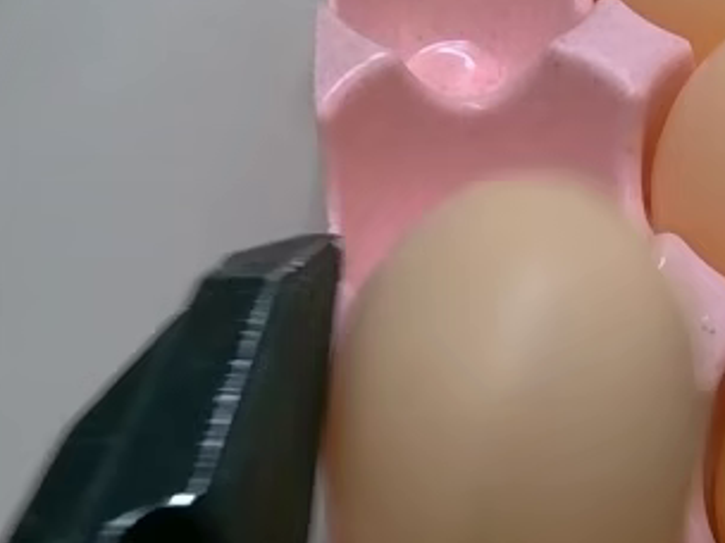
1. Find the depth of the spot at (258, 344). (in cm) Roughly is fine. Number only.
7
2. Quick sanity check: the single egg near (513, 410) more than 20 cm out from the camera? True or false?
False
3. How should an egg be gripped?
Grip it gently and evenly around its sides, using only light force so the shell doesn't crack.
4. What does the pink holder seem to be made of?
It looks like a glossy, hard material such as glazed ceramic or plastic.
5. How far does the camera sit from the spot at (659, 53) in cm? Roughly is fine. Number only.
14
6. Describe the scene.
Several brown or orange-tinted eggs sit in a glossy pink holder on a plain grey surface. A dark gripper finger reaches in from the lower left, right beside the nearest egg. One hollow of the holder in view, at the top, is empty.
